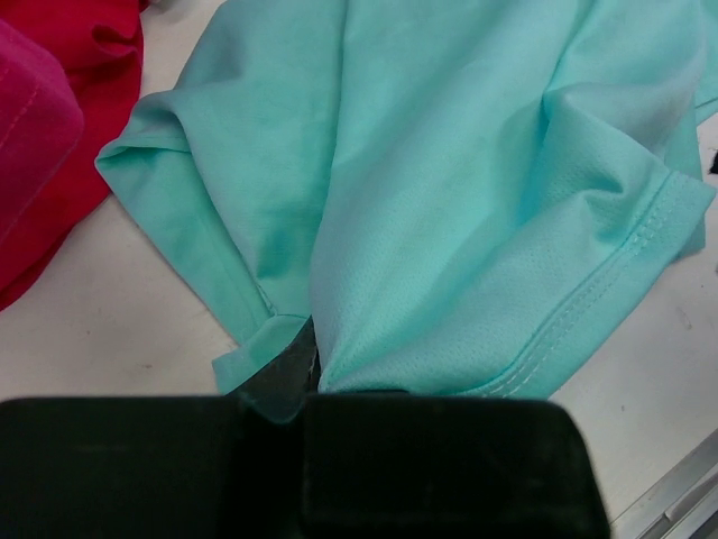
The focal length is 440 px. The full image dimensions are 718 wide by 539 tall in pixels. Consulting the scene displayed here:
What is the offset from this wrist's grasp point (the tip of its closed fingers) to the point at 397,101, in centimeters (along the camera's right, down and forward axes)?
(2.6, -9.3, 4.4)

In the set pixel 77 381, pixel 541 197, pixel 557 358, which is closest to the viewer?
pixel 557 358

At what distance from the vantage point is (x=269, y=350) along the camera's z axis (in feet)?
0.697

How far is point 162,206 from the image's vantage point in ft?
0.743

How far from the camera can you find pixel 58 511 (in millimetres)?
30

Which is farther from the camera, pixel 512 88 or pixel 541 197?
pixel 512 88

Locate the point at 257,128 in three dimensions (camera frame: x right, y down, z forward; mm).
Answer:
(-47, -73, 221)

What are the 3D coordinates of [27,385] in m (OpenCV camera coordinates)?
(-0.156, 0.054, 0.210)

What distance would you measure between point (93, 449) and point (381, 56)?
212 millimetres

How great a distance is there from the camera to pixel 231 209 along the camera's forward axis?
0.212 m

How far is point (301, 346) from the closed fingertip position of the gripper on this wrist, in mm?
39

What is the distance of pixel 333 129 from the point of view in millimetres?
220

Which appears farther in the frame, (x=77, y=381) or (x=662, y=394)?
(x=662, y=394)

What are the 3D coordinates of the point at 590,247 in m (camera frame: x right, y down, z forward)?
(0.071, -0.008, 0.130)

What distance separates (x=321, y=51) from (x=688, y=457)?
297mm

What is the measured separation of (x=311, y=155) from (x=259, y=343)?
3.76 inches

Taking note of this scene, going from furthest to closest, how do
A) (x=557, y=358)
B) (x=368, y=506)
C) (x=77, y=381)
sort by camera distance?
(x=77, y=381) > (x=557, y=358) > (x=368, y=506)

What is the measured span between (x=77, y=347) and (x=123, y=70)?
0.147 meters

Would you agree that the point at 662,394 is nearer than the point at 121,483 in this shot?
No

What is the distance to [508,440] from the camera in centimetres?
3.3

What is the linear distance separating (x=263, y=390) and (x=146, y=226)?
173 mm

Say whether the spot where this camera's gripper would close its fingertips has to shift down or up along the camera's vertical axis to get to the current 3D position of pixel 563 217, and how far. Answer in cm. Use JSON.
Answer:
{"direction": "up", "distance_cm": 3.4}

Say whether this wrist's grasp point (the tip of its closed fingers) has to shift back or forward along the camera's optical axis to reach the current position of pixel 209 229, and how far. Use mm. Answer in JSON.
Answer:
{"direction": "forward", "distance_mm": 76}

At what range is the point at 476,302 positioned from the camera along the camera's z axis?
0.117 metres

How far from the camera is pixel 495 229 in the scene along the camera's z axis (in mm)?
145

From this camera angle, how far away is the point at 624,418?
9.52 inches

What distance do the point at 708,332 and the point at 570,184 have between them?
0.631 feet
